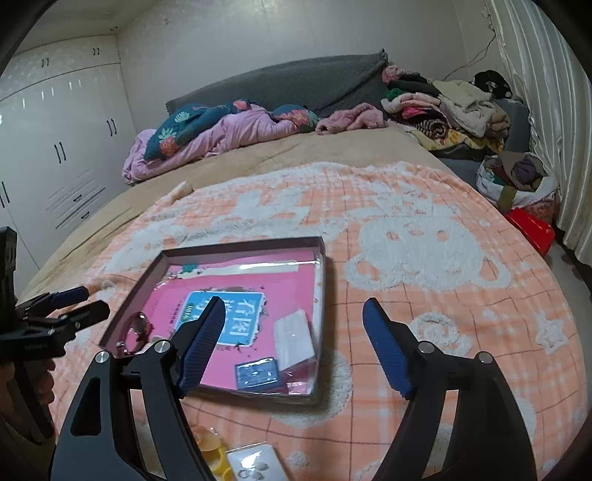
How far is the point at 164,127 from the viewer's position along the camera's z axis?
48.33 inches

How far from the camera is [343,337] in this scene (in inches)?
8.87

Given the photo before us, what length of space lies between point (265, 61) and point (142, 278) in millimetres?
2164

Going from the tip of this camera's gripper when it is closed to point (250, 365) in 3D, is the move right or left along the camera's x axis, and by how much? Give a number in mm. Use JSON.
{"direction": "left", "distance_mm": 43}

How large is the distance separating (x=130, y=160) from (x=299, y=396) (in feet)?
6.273

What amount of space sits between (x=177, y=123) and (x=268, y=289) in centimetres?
150.3

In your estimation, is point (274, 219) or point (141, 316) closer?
point (141, 316)

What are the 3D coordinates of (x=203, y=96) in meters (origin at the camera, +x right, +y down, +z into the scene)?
(-0.881, -1.434, 1.748)

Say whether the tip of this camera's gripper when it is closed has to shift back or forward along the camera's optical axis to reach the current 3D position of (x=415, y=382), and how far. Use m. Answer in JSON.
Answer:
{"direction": "back", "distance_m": 0.072}

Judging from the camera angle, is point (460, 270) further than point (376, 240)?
No

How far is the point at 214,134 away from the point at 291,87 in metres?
0.829

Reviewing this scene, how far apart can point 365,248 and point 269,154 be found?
32.06 inches

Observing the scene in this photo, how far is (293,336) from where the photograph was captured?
215mm

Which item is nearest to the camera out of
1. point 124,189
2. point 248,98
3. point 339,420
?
point 339,420

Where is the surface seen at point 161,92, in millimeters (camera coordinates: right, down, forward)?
(-1518, -1722, 1840)

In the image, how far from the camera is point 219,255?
37.3 cm

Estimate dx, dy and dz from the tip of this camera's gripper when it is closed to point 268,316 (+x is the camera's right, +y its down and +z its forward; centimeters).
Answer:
(-3.3, 5.4, 14.1)

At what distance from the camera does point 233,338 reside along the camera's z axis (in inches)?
9.84

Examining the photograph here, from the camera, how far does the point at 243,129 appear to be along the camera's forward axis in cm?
128.3

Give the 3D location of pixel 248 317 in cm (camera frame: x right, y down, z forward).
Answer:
(-5.8, 9.4, 27.2)

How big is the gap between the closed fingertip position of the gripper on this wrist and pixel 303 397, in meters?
0.090

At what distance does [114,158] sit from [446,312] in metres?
3.023

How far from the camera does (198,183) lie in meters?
0.869

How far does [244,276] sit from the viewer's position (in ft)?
1.121

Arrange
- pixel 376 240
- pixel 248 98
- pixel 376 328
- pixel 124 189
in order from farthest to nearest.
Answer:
pixel 124 189
pixel 248 98
pixel 376 240
pixel 376 328

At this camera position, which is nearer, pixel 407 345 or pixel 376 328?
pixel 407 345

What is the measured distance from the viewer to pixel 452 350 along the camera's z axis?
0.574 feet
